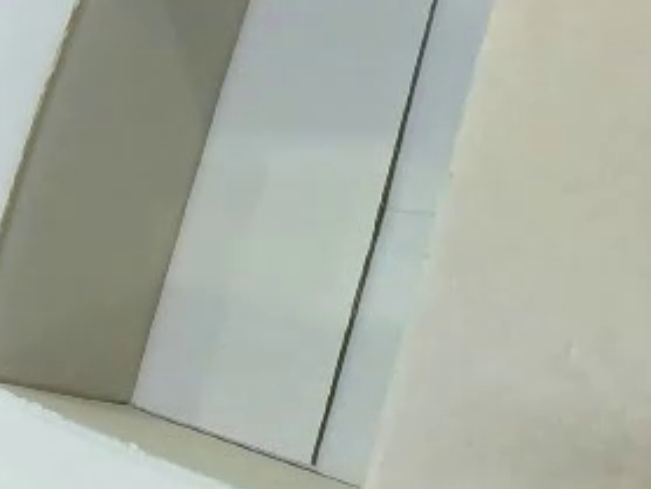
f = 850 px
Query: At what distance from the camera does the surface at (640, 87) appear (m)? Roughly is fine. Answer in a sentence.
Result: The estimated depth of the surface at (640, 87) from the camera is 0.19 m.
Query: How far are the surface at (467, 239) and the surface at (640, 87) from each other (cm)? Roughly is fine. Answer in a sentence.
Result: The straight-line distance between the surface at (467, 239) and the surface at (640, 87) is 6 cm.
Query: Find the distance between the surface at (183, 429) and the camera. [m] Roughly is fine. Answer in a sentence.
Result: The distance from the camera to the surface at (183, 429) is 0.40 m.
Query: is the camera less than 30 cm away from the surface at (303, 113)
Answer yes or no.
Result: no
